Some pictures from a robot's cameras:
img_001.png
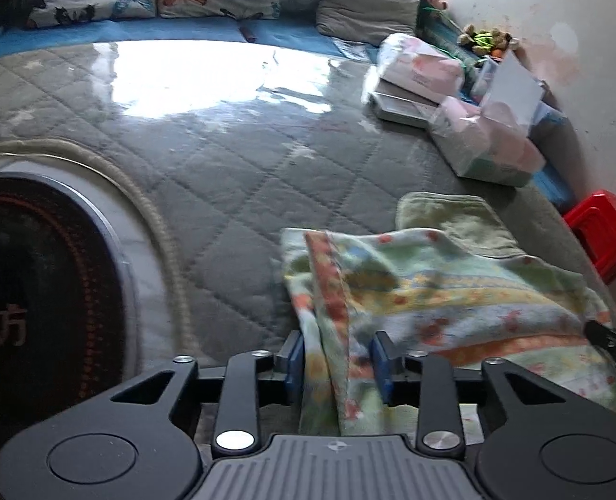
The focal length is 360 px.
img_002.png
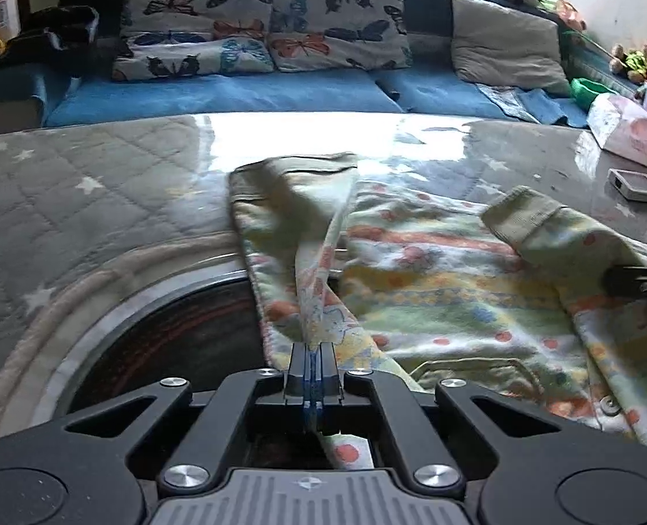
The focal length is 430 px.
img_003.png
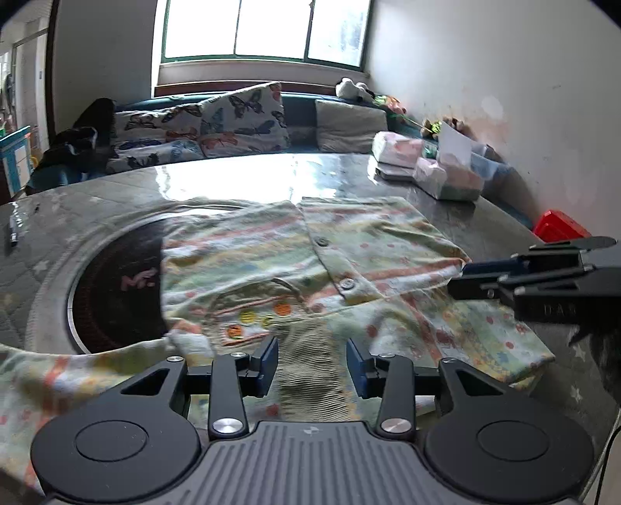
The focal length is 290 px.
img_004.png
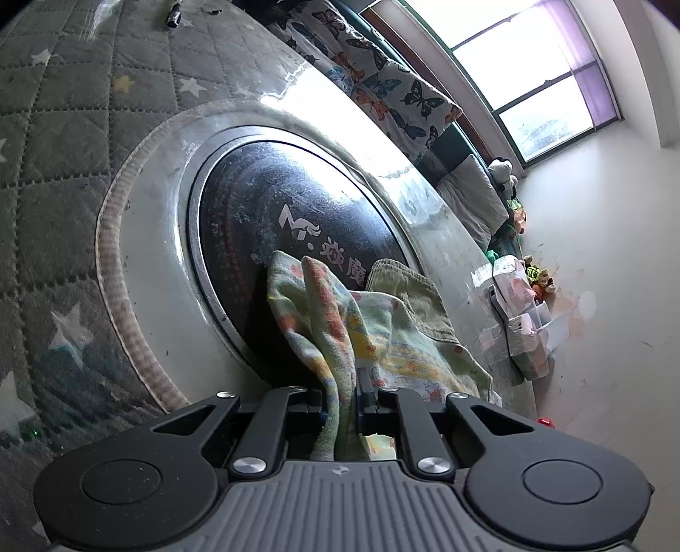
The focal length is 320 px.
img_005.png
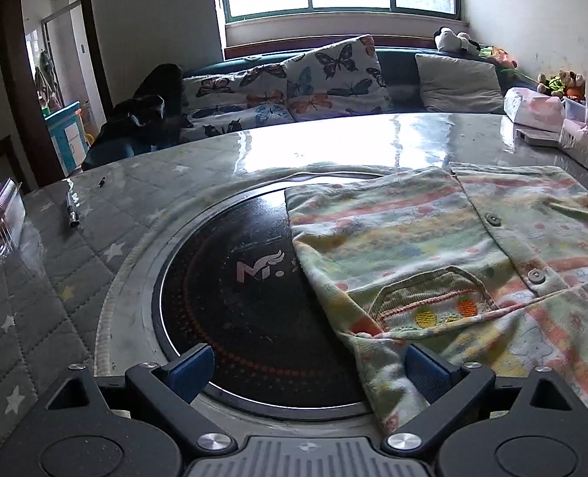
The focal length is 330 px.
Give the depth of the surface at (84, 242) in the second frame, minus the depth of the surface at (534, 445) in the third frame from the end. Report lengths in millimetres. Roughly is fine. 217 millimeters.
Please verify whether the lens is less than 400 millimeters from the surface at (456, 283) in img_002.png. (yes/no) Yes.
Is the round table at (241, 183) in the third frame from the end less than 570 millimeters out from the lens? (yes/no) Yes.
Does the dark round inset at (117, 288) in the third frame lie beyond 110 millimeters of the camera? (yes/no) Yes.
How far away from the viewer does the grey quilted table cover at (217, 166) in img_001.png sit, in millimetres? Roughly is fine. 245 millimeters.
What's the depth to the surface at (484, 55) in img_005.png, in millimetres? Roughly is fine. 1782 millimeters.
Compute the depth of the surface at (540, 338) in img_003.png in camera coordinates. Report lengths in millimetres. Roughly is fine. 228 millimeters.
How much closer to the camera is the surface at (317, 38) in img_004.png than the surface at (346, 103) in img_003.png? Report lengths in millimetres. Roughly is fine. 686 millimeters.
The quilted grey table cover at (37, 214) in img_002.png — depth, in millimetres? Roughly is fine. 275 millimeters.
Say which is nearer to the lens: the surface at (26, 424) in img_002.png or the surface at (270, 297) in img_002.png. The surface at (26, 424) in img_002.png.
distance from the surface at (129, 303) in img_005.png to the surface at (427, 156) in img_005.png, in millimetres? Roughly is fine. 350 millimeters.
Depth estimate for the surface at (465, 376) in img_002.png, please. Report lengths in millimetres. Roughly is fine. 208 millimeters.
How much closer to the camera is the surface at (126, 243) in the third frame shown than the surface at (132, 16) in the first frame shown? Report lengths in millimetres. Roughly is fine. 830 millimeters.
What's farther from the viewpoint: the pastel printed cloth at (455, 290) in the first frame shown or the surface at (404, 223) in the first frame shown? The surface at (404, 223) in the first frame shown.
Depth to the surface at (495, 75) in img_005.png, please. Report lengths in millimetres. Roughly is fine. 1695 millimeters.
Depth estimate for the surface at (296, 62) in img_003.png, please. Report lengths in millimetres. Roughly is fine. 2258 millimeters.
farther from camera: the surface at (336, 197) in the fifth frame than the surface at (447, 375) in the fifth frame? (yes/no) Yes.
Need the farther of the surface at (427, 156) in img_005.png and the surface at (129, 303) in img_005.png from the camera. The surface at (427, 156) in img_005.png.
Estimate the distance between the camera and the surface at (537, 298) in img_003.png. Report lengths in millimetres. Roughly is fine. 124 millimeters.
